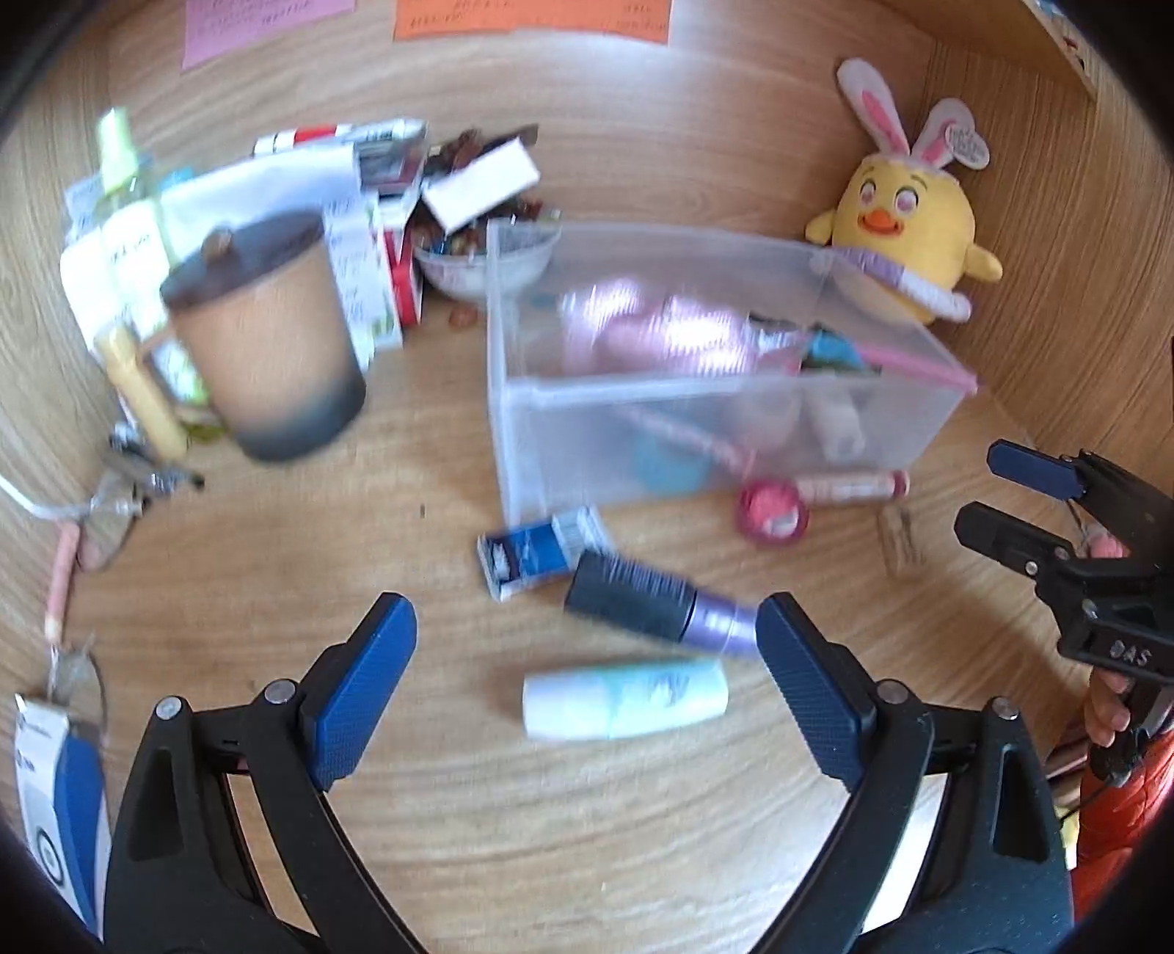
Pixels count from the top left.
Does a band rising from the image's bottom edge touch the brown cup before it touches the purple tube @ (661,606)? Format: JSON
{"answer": "no"}
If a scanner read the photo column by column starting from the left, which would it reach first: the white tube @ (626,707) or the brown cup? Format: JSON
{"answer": "the brown cup"}
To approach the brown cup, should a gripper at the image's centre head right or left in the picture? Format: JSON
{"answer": "left"}
